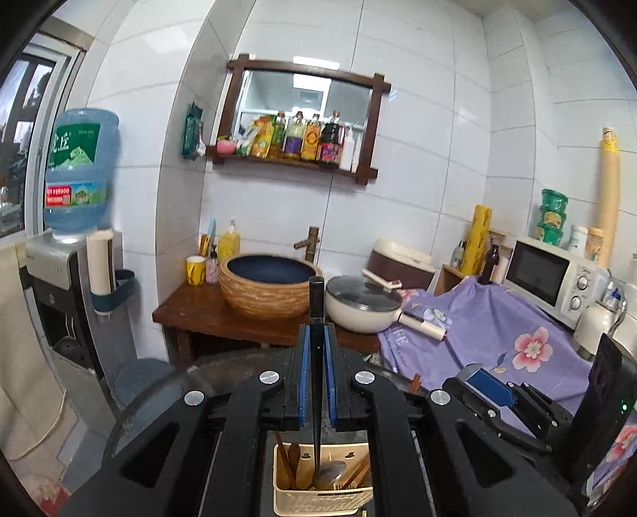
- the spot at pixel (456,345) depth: 29 inches.
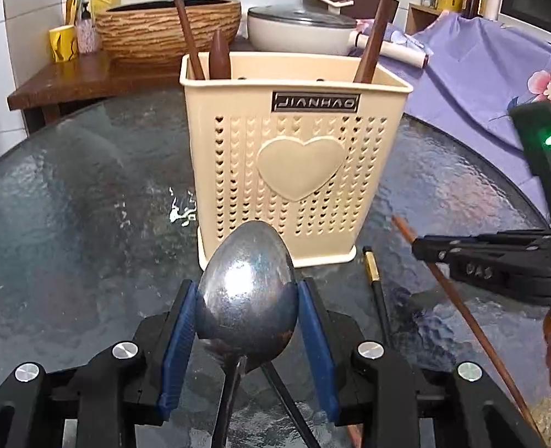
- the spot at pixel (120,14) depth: 23 inches.
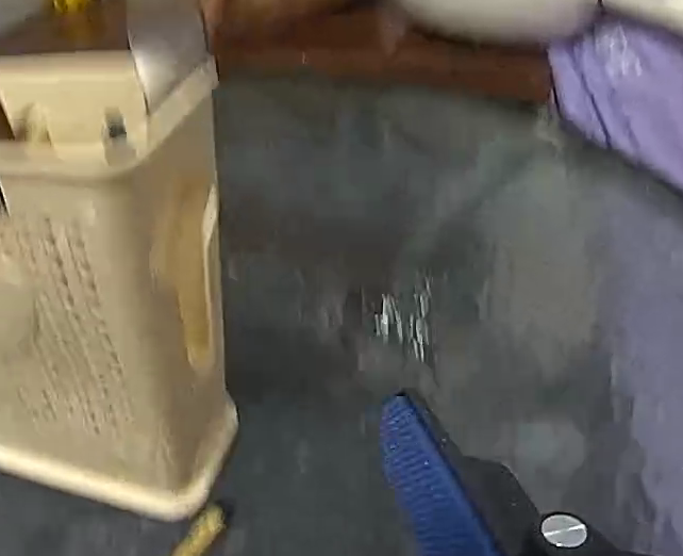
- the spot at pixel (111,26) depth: 33 inches.
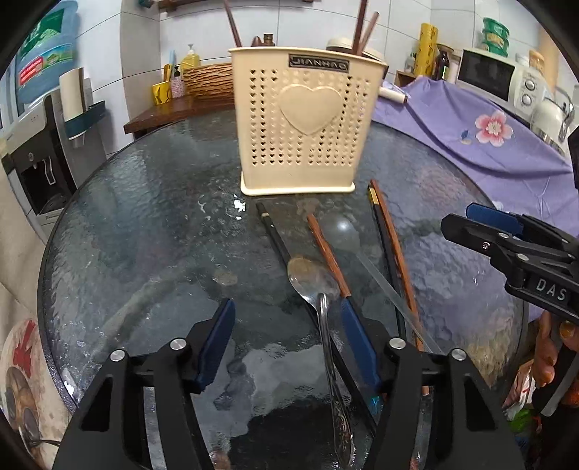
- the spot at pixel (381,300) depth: 6 inches.
